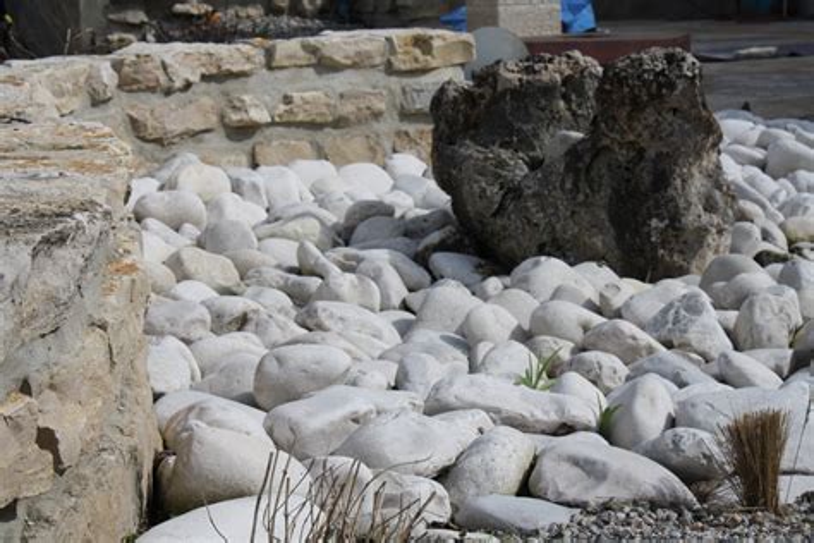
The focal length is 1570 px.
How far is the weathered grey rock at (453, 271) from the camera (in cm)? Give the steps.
Endpoints: (428, 259), (483, 275)
Actual size ≈ 17.1 cm
Size in pixels = √((483 − 428)² + (275 − 259)²) = 57 px
Distance from the camera = focal length × actual size ÷ size in pixels = 1570 × 17.1 ÷ 57 = 471.0 cm
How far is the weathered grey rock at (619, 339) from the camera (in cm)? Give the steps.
Endpoints: (595, 325), (664, 349)
Actual size ≈ 17.4 cm
Size in pixels = √((664 − 595)² + (349 − 325)²) = 73 px
Distance from the camera = focal length × actual size ÷ size in pixels = 1570 × 17.4 ÷ 73 = 374.2 cm
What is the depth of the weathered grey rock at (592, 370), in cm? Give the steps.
Endpoints: (573, 355), (624, 383)
Actual size ≈ 13.2 cm
Size in pixels = √((624 − 573)² + (383 − 355)²) = 58 px
Distance from the camera = focal length × actual size ÷ size in pixels = 1570 × 13.2 ÷ 58 = 357.3 cm
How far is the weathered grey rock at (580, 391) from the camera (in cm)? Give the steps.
Endpoints: (554, 378), (607, 404)
Actual size ≈ 12.5 cm
Size in pixels = √((607 − 554)² + (404 − 378)²) = 59 px
Distance from the camera = focal length × actual size ÷ size in pixels = 1570 × 12.5 ÷ 59 = 332.6 cm
